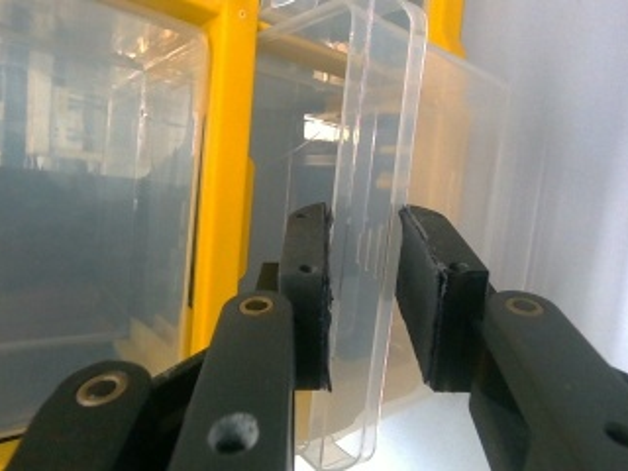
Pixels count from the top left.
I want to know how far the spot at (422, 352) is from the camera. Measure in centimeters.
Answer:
Around 8 centimeters.
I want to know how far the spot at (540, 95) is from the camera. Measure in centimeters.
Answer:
Around 17 centimeters.
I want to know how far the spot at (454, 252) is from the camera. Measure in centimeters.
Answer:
Around 8 centimeters.
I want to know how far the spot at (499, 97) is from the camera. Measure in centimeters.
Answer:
Around 18 centimeters.
